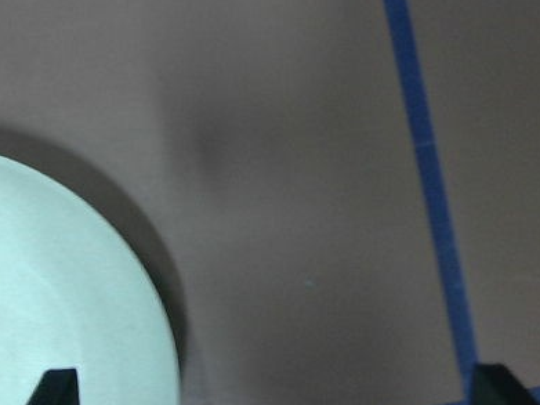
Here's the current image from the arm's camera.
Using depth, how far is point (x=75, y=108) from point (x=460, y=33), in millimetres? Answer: 169 millimetres
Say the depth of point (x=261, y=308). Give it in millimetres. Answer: 289 millimetres
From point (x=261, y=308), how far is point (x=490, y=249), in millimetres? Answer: 104 millimetres
